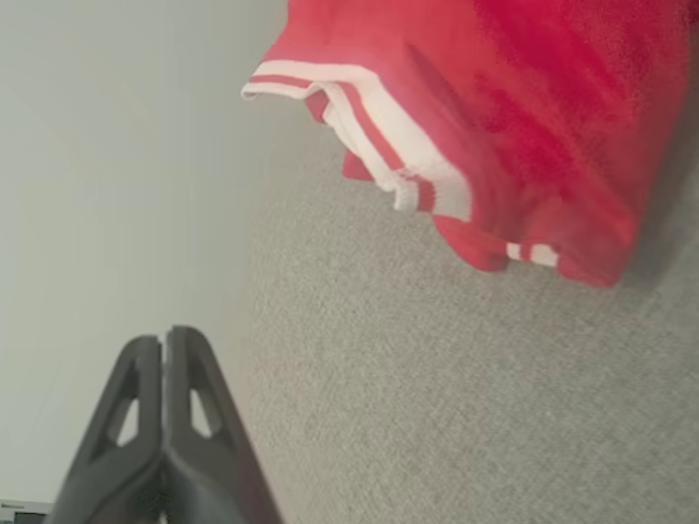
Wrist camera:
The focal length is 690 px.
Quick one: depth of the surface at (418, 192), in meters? Depth: 0.165 meters.
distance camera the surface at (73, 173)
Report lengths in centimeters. Somewhere near 67.6 centimeters.
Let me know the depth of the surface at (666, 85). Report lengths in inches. 6.5 inches, roughly.
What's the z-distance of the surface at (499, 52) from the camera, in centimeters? 17.2 centimeters, roughly.
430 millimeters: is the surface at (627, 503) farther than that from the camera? Nope.
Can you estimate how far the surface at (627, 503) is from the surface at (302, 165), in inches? They're about 8.5 inches apart.
